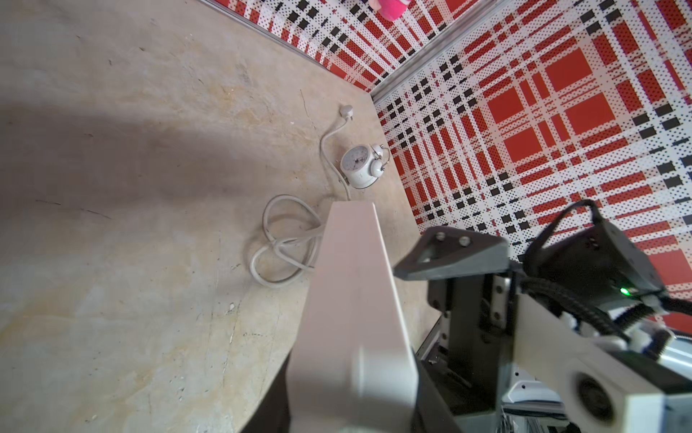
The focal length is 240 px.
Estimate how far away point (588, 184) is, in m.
0.600
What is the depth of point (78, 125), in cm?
24.1
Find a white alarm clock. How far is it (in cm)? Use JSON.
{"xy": [361, 161], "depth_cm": 51.4}
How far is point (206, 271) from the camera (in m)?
0.285
